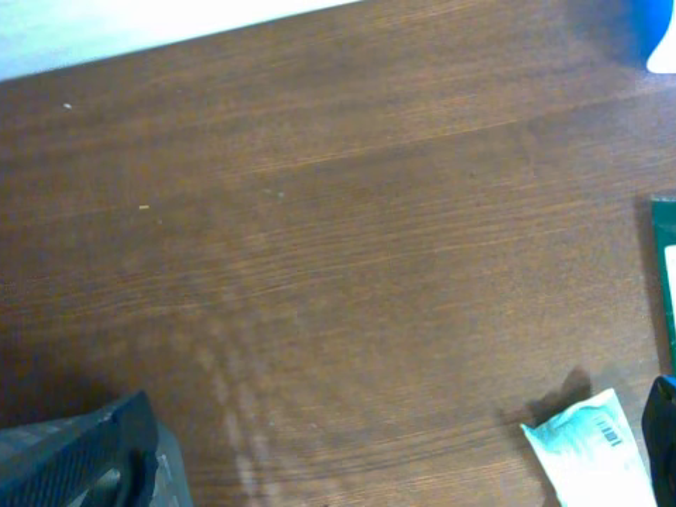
> Under 20 cm from my fingertips to the barcode @ (x=607, y=430)?
[a] Yes [b] No
b
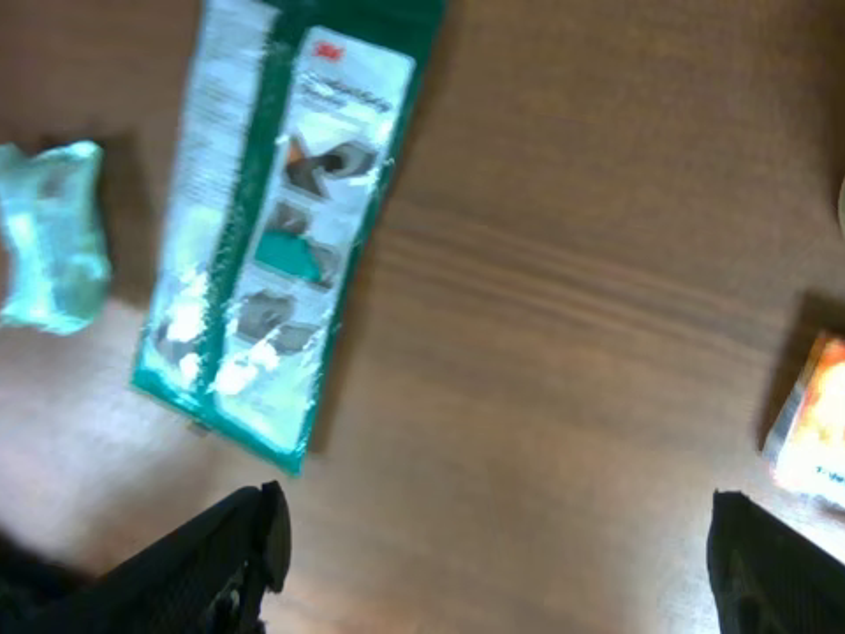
> Under 10 cm from my fingertips to the pale green printed packet @ (x=305, y=71)?
[a] Yes [b] No
b
